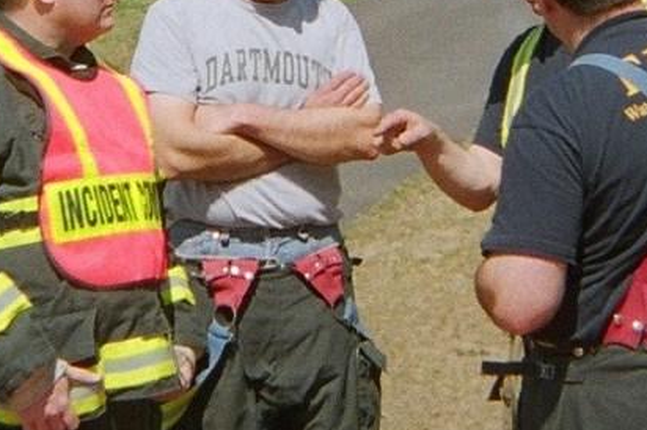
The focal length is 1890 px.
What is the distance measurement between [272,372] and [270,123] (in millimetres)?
631

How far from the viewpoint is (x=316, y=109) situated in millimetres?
4649

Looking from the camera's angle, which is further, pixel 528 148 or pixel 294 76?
pixel 294 76

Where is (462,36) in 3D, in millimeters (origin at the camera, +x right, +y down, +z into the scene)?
(1444, -1853, 19672)

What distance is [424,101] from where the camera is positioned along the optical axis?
1609cm

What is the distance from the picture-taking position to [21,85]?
393 centimetres

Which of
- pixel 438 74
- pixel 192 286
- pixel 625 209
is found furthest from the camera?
pixel 438 74

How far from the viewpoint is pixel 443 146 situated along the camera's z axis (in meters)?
4.50

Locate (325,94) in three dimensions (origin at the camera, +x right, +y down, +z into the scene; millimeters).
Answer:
(6, -299, 4701)

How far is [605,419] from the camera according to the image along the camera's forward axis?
366 centimetres

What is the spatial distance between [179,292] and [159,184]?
25 cm

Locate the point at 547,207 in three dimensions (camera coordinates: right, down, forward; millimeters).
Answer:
(419, -13, 3553)

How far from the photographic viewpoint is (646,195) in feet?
11.8

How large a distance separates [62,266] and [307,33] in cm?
119

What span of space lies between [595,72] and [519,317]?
49cm

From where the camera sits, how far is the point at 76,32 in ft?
13.3

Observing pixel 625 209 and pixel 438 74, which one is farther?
pixel 438 74

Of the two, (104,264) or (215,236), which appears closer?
(104,264)

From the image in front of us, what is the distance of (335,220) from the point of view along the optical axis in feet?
15.8

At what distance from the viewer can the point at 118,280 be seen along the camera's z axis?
3.99 metres

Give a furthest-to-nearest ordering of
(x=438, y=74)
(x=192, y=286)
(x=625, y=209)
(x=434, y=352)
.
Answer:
(x=438, y=74)
(x=434, y=352)
(x=192, y=286)
(x=625, y=209)

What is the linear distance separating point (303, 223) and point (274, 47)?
17.8 inches

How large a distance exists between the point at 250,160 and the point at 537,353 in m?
1.11
